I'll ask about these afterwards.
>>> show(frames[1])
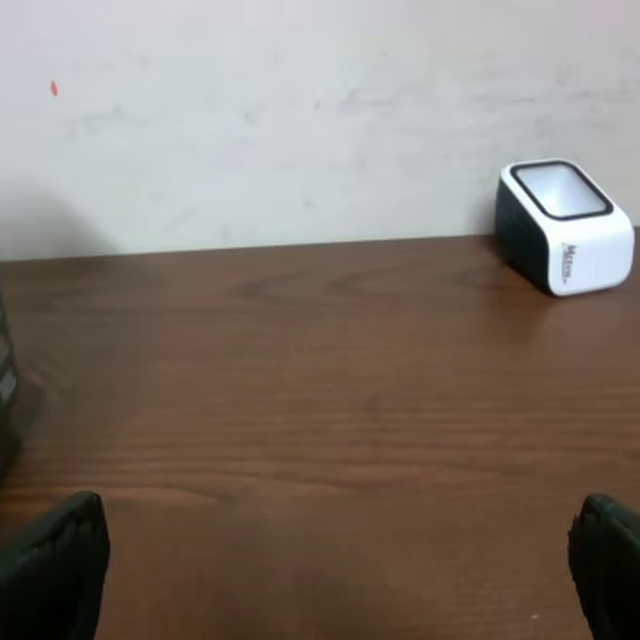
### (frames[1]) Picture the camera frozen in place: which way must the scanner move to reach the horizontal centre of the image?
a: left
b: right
a

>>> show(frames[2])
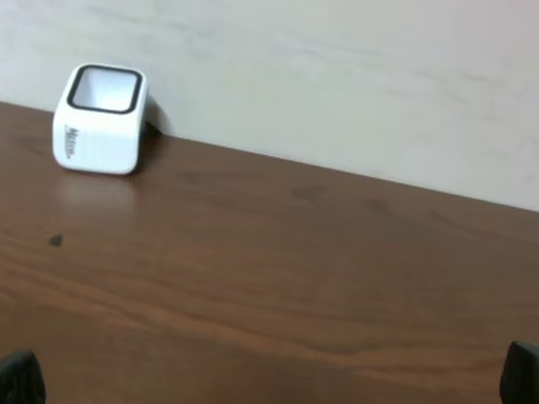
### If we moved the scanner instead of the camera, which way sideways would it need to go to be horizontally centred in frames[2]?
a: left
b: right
b

